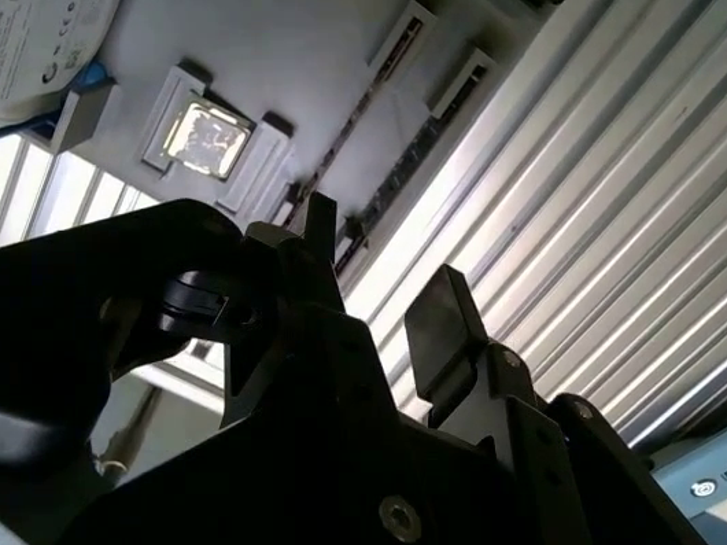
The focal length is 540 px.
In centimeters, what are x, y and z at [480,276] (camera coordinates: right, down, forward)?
(7.1, 0.3, 32.8)

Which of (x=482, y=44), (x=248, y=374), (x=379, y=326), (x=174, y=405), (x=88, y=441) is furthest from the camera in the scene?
(x=174, y=405)

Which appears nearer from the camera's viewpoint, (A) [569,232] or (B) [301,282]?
(B) [301,282]

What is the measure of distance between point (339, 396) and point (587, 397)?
0.34 metres

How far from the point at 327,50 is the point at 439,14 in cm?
5.6

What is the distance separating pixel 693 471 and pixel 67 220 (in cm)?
41.8

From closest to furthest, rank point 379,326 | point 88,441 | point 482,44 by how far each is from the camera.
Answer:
point 88,441 < point 482,44 < point 379,326

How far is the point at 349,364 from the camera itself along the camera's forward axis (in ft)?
0.28

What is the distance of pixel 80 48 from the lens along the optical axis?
236 millimetres

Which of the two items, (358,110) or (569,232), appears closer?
(358,110)

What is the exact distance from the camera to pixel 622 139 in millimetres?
289

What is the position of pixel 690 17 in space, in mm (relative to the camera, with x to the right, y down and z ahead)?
(159, -124, 262)

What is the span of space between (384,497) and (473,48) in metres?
0.24

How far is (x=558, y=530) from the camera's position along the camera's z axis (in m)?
0.07

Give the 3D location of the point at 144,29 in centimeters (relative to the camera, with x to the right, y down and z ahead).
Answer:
(-10.4, -11.6, 25.6)

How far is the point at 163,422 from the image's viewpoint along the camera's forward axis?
1.467 feet

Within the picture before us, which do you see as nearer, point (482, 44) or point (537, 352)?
point (482, 44)

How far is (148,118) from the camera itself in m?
0.27

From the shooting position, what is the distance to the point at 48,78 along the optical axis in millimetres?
226

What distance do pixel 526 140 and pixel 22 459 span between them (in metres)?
0.28

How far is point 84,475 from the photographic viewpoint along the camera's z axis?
0.07m

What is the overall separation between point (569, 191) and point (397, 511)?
0.899ft

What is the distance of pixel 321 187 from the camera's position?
293mm
